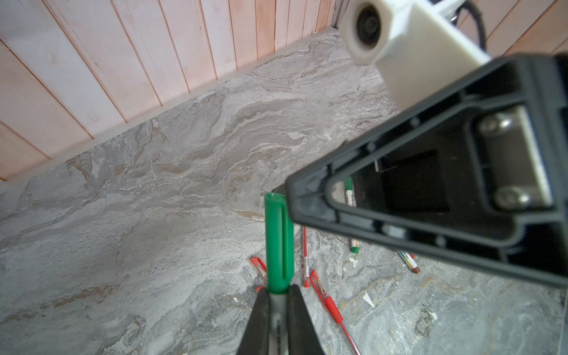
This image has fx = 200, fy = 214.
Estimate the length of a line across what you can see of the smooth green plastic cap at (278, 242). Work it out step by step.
Real span ≈ 1.2 cm
Edge pixels: (266, 243), (294, 242)
Apparent span = sqrt((294 - 266)^2 + (243 - 242)^2) = 28 px
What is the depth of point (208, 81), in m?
0.471
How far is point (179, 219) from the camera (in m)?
0.304
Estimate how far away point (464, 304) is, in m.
0.285
